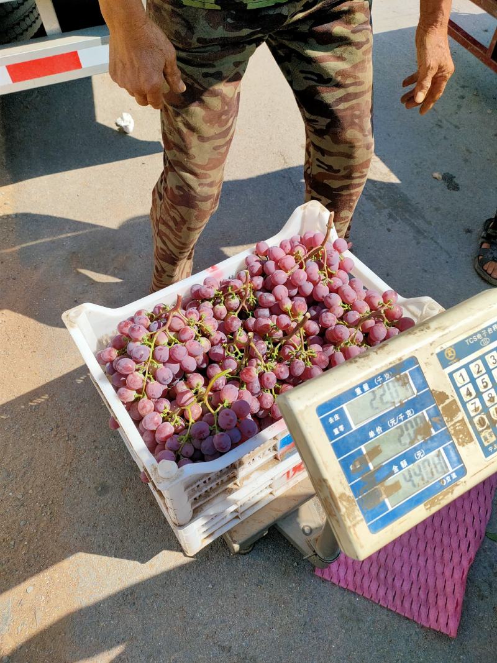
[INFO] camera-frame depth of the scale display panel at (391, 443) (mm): 690
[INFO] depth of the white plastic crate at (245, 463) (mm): 935
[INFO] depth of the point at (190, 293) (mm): 1074
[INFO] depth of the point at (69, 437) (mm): 1315
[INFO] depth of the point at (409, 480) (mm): 693
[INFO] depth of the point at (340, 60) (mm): 1071
